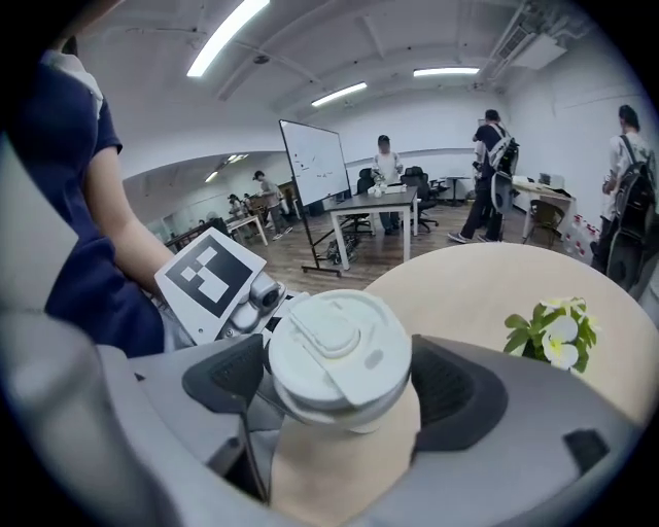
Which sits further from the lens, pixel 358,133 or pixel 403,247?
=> pixel 358,133
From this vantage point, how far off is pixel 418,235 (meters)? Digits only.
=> 2.22
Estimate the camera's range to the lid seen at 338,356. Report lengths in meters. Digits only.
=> 0.06
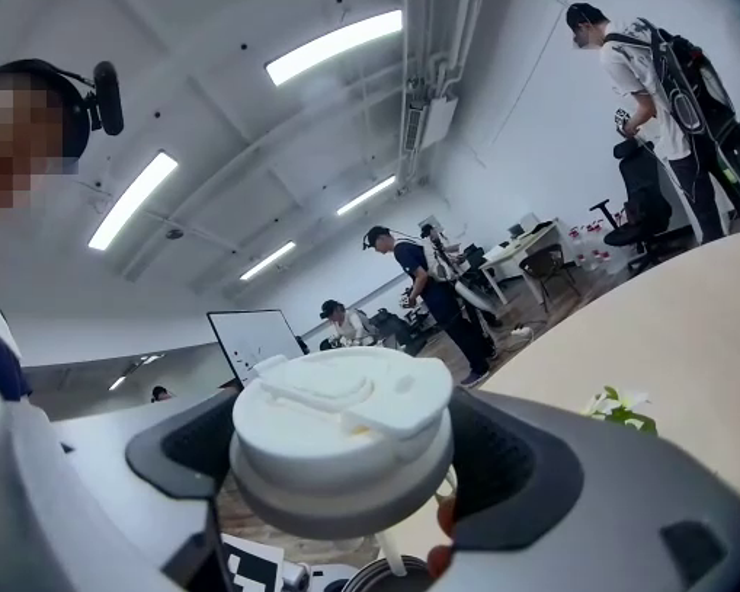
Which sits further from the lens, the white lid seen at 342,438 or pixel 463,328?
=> pixel 463,328
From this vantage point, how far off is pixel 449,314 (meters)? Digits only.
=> 1.96
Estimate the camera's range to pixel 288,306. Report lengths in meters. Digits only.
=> 4.44
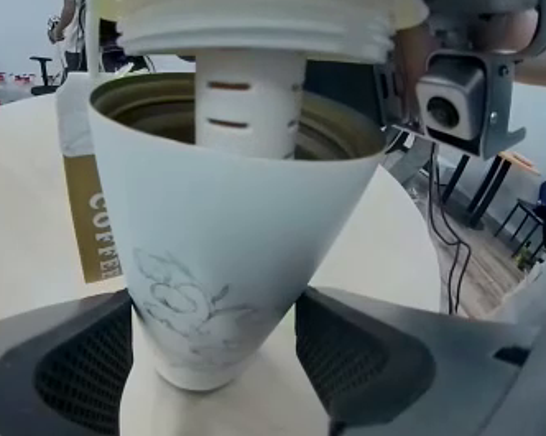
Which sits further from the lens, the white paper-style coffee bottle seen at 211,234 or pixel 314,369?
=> pixel 314,369
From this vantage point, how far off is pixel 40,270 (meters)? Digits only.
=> 0.16
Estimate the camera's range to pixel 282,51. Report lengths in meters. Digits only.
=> 0.04
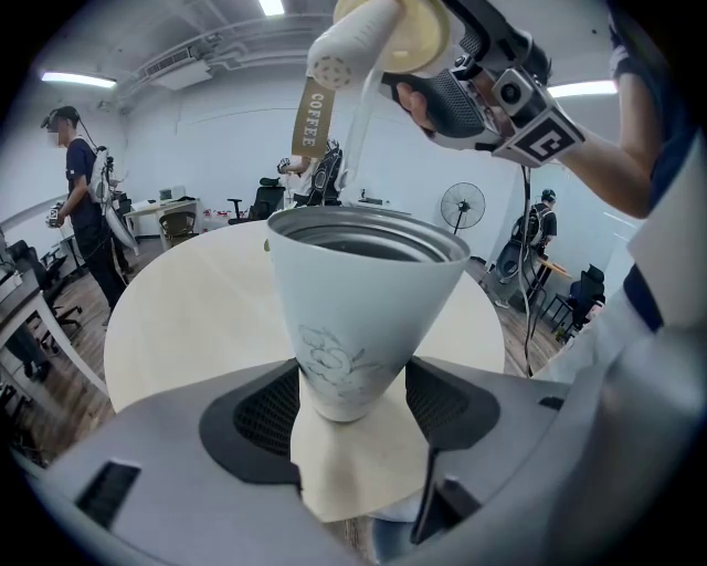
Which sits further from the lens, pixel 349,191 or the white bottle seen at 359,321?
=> pixel 349,191
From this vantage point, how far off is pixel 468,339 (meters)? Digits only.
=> 0.24
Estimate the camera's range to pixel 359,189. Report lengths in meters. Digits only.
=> 2.54
